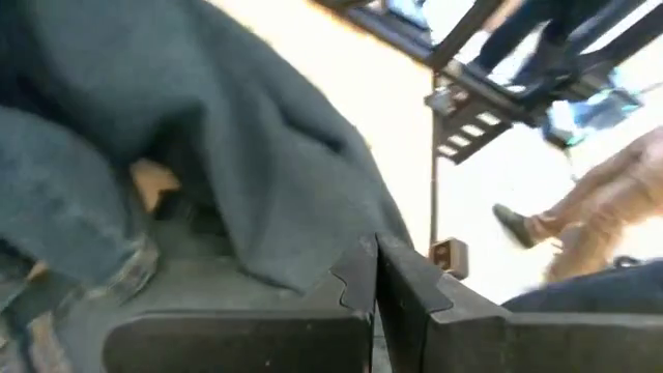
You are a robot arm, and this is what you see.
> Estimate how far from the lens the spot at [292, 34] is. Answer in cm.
Roughly 55.3 cm
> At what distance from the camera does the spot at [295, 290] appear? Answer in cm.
Roughly 24.4 cm
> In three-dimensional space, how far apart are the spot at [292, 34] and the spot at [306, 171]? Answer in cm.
Roughly 39.4 cm
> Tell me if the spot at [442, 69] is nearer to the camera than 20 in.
Nope
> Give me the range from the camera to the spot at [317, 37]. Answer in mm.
Roughly 579 mm
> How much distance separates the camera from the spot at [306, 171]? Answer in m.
Roughly 0.247 m
